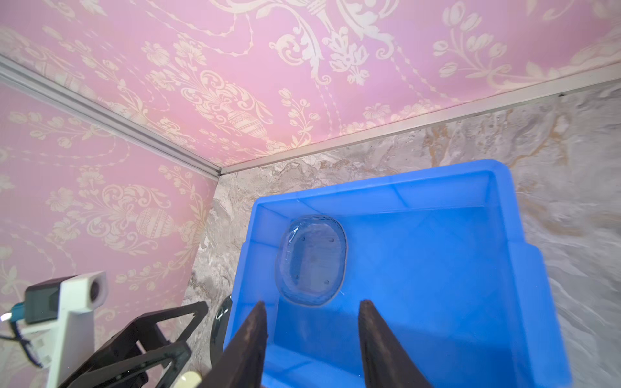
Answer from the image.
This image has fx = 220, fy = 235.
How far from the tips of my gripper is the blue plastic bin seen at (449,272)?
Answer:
254 millimeters.
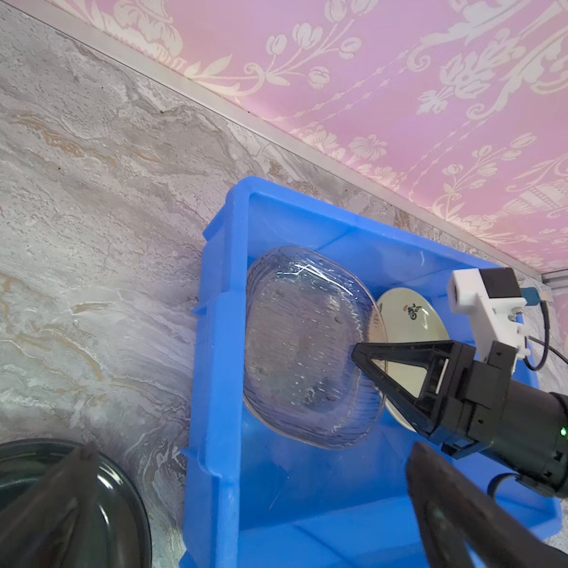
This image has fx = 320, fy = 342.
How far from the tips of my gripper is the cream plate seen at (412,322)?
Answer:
366 millimeters.
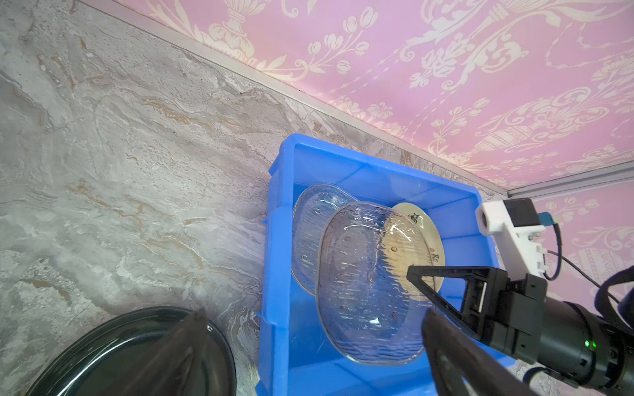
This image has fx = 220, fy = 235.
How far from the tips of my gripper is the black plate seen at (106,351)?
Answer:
212 millimeters.
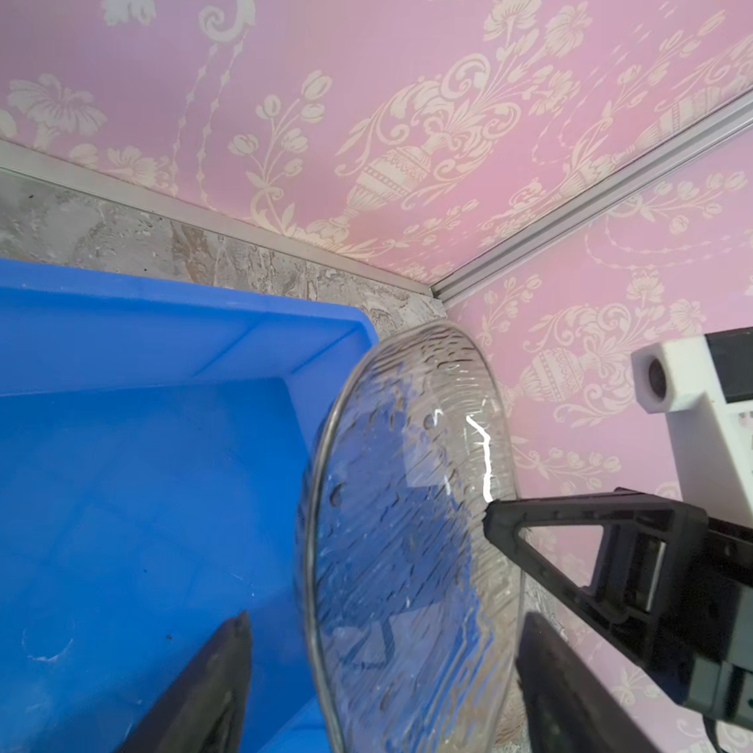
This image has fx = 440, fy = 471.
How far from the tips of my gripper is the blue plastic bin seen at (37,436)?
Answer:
223 millimeters.
